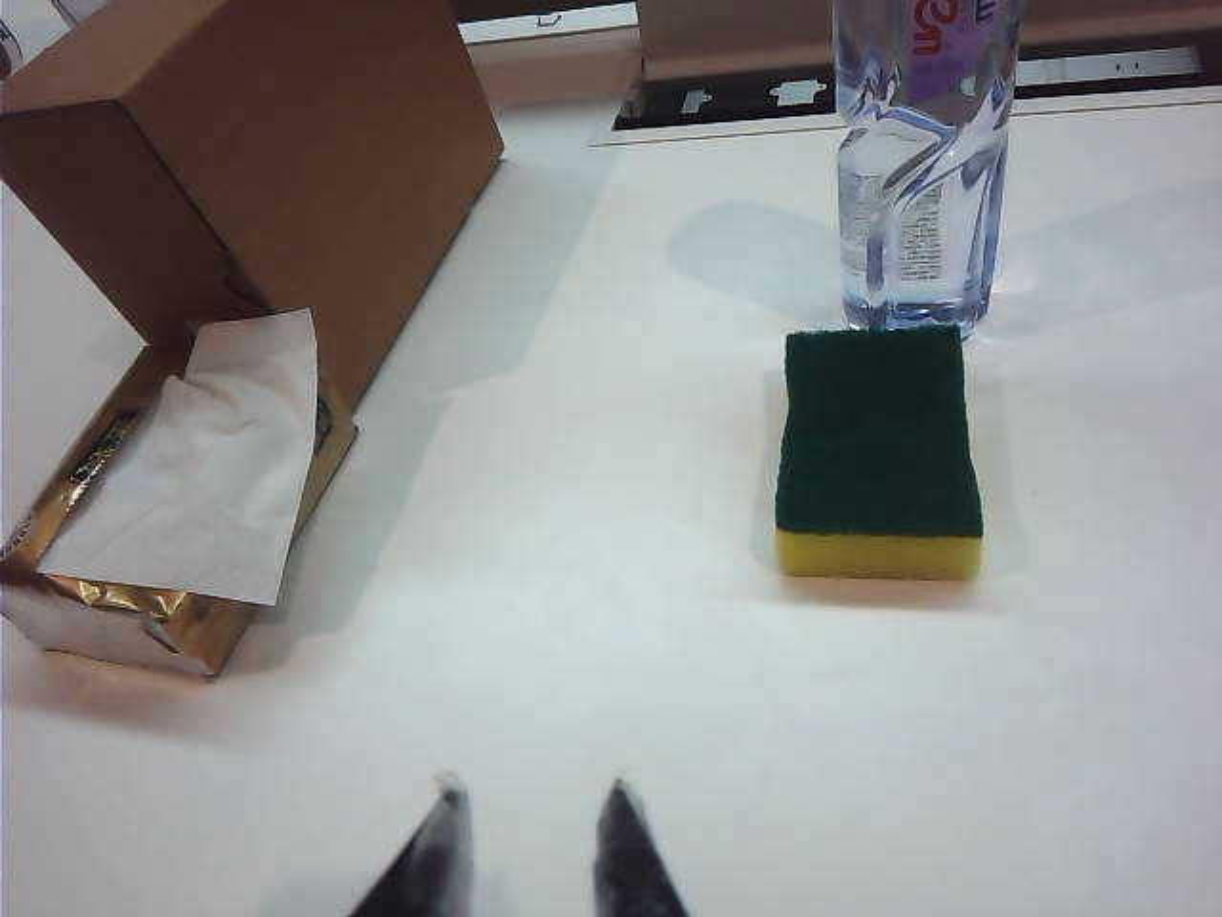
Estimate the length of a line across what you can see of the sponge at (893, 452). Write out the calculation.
Physical span ≈ 6.6 cm
Edges: (781, 452), (969, 452)
Span in pixels = 969 - 781 = 188 px
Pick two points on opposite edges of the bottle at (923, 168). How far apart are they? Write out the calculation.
Physical span ≈ 5.9 cm
Edges: (839, 168), (1003, 168)
Span in pixels = 1003 - 839 = 164 px
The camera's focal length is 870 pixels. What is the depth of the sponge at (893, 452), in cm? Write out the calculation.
Depth = focal length × physical span / span in pixels = 870 × 6.6 / 188 = 30.5 cm
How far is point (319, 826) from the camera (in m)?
0.305
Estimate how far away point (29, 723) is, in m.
0.362
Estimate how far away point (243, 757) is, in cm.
32.9
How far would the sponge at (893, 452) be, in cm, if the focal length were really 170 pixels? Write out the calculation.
Depth = focal length × physical span / span in pixels = 170 × 6.6 / 188 = 6.0 cm
